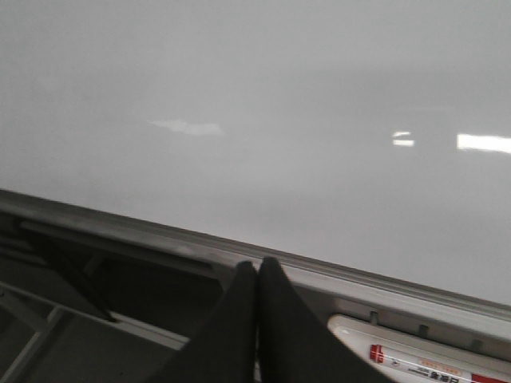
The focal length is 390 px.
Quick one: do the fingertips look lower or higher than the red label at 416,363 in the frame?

In the frame, the fingertips appear higher than the red label at 416,363.

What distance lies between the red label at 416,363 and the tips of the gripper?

About 11.4in from the red label at 416,363.

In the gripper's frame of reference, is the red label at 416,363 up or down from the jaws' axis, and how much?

Shift 7.7in down.

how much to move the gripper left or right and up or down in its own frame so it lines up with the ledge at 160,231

The gripper should go 2.8in left and 2.5in down.

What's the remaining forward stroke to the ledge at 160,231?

Still 6.3in.

